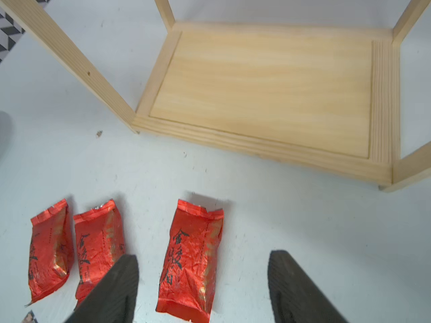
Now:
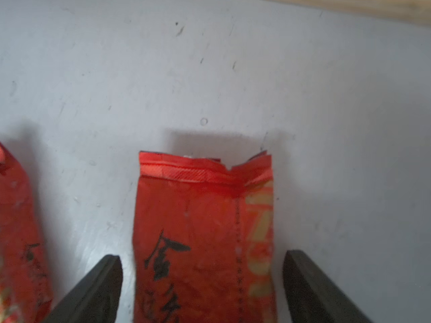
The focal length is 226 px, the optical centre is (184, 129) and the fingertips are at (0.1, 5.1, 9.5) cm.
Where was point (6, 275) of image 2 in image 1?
[116, 251]
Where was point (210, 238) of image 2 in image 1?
[196, 234]
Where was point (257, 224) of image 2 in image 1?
[213, 233]
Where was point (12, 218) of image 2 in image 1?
[117, 230]
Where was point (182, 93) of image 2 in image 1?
[185, 181]
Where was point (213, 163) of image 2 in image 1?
[202, 209]
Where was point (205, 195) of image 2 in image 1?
[197, 220]
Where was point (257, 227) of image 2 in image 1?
[212, 233]
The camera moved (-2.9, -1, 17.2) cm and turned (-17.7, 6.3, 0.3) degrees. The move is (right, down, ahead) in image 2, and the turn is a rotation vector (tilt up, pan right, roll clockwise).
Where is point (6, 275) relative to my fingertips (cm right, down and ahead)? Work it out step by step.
Match in image 1: (116, 251)
Lens distortion: small, but non-square pixels can throw off triangulation
Estimated depth ≈ 9.3 cm
Right of the camera ≈ -7.4 cm
Down from the camera ≈ 5.6 cm
From the fingertips = (right, down, depth) - fingertips = (-7.4, 5.6, 9.3) - (0.1, 5.1, 9.5) = (-7.5, 0.5, -0.2) cm
Is that point where the fingertips would close? no
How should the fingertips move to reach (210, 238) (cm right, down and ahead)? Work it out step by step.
Match in image 1: (196, 234)
Lens distortion: small, but non-square pixels can throw off triangulation
Estimated depth ≈ 8.2 cm
Right of the camera ≈ 0.9 cm
Down from the camera ≈ 3.7 cm
From the fingertips = (right, down, depth) - fingertips = (0.9, 3.7, 8.2) - (0.1, 5.1, 9.5) = (0.8, -1.4, -1.3) cm
Is that point where the fingertips would close? no
